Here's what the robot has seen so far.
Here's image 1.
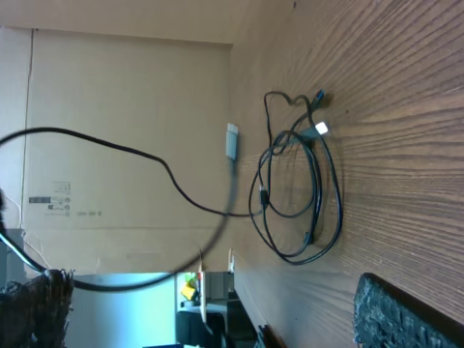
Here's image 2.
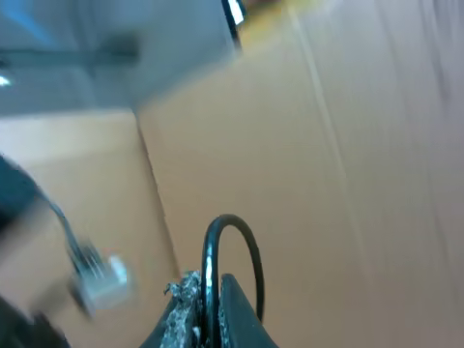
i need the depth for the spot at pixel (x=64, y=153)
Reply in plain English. I'd say 98.6 centimetres.
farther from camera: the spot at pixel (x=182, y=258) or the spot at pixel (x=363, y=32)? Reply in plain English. That would be the spot at pixel (x=182, y=258).
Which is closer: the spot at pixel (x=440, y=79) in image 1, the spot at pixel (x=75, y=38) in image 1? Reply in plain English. Going with the spot at pixel (x=440, y=79) in image 1.
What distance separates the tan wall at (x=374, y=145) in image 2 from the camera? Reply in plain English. 55.5 centimetres, roughly.
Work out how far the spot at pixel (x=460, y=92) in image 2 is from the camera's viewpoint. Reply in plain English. Close to 46.0 centimetres.
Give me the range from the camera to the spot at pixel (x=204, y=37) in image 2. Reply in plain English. 318.5 centimetres or so.
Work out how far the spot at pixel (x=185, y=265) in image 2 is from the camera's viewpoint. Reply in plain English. I'd say 104.5 centimetres.
